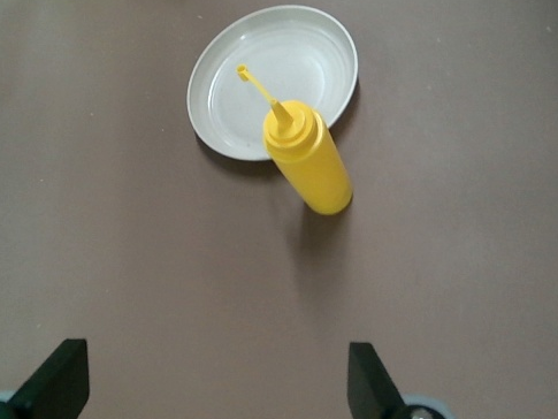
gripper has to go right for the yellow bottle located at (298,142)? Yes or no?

yes

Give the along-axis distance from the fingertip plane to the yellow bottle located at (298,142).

15.3cm

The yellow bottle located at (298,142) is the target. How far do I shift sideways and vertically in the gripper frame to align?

4.5cm right; 7.5cm up

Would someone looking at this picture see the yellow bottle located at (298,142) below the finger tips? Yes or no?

no

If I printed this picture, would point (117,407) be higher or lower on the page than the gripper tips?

lower

